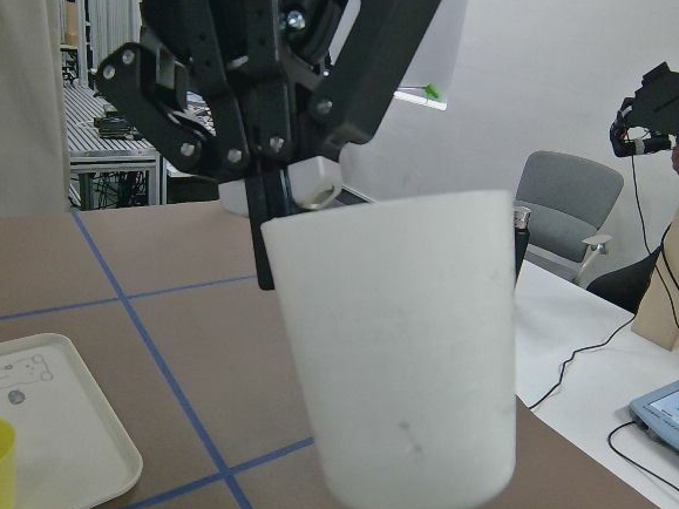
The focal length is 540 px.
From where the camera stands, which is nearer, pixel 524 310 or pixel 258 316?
pixel 258 316

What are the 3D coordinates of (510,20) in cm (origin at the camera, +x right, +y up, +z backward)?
(89.5, 122.4, -281.5)

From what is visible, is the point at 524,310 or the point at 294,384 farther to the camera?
the point at 524,310

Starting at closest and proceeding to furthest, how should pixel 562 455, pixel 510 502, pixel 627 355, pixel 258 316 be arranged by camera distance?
pixel 510 502 < pixel 562 455 < pixel 258 316 < pixel 627 355

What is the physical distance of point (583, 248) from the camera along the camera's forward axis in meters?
2.304

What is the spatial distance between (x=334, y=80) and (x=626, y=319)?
1283 mm

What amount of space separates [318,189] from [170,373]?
57.8 centimetres

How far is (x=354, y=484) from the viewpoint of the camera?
19.5cm

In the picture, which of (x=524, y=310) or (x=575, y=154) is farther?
(x=575, y=154)

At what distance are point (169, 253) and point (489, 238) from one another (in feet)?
3.051

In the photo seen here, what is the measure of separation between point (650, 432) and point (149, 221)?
3.370 ft

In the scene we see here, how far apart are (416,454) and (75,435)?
530 millimetres

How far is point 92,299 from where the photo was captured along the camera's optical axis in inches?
33.50

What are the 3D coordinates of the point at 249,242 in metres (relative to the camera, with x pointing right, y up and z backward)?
(-0.189, 0.026, -1.137)

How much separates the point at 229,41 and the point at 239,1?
0.015 meters

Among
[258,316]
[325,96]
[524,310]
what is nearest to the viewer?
[325,96]

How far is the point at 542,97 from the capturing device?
106.98 inches

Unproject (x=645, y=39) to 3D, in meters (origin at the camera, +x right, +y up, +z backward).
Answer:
(1.306, 0.919, -2.288)

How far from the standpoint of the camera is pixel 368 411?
0.185m

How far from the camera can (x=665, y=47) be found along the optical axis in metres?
2.231

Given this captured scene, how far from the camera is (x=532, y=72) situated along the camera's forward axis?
8.999ft

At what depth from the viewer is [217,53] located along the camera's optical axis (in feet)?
0.688

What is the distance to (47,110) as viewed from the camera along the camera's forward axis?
5.046 ft
